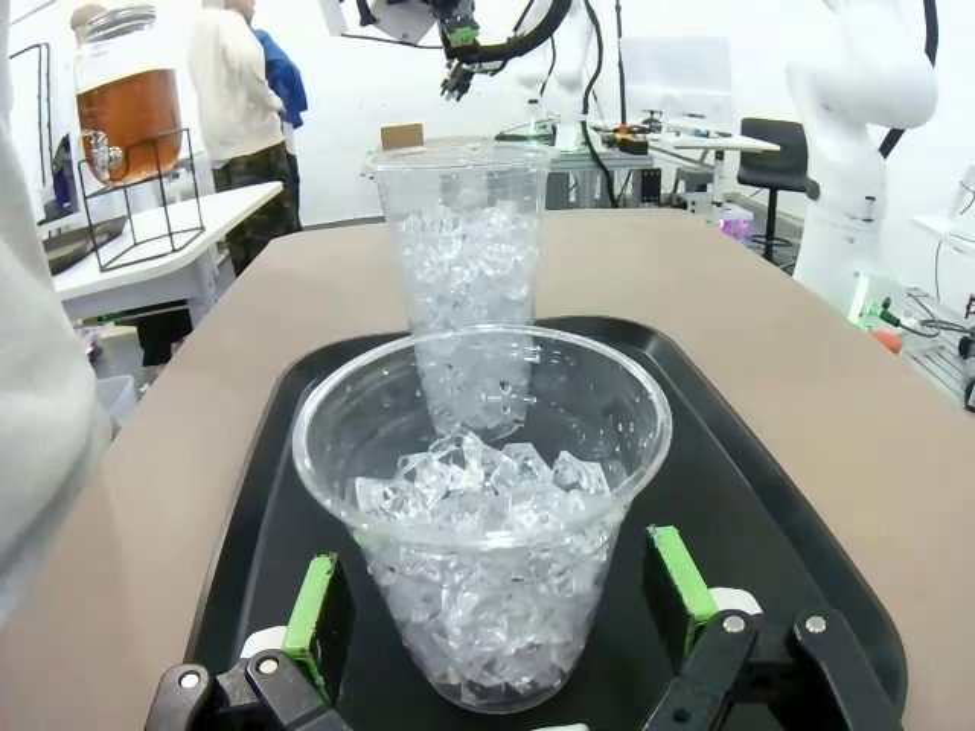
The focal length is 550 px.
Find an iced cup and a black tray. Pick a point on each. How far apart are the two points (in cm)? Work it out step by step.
Iced cup: at (489, 556), depth ≈ 10.5 cm
Black tray: at (756, 539), depth ≈ 22.5 cm
Difference across the image ≈ 12.8 cm
Depth difference = 22.5 - 10.5 = 12.0 cm
Straight-line distance = sqrt(difference across the image^2 + depth difference^2) = sqrt(12.8^2 + 12.0^2) = 17.5 cm
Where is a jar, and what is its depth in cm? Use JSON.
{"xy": [124, 64], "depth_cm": 54.1}
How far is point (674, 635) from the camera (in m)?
0.119
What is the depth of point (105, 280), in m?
0.626
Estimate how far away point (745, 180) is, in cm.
266.8
